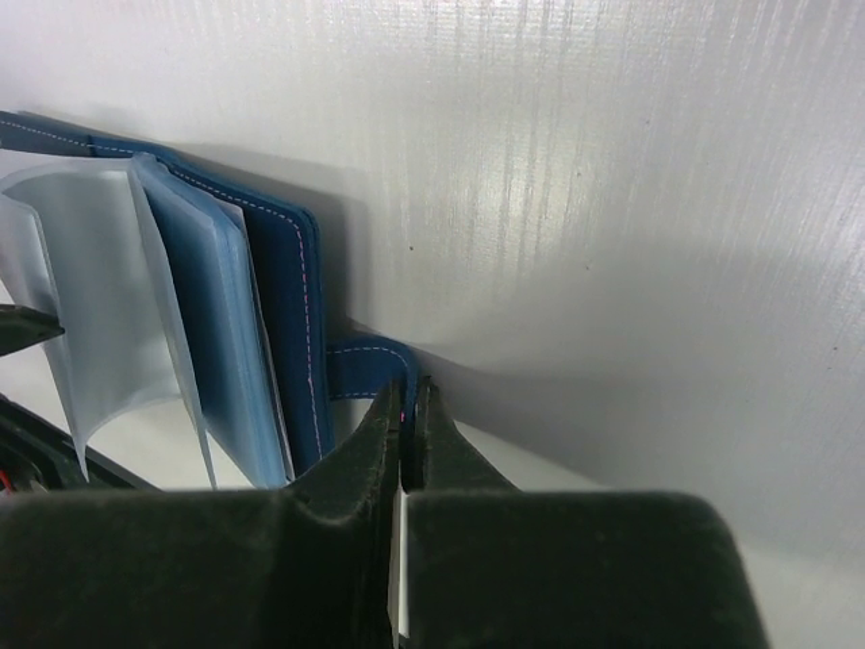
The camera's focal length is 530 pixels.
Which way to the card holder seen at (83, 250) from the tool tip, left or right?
I'd say left.
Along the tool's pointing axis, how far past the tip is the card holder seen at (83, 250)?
About 0.031 m along the axis.
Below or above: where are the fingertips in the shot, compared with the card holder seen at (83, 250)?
In the shot, the fingertips are below the card holder seen at (83, 250).
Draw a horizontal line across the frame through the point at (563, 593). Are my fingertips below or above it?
The fingertips appear above the point at (563, 593) in the frame.
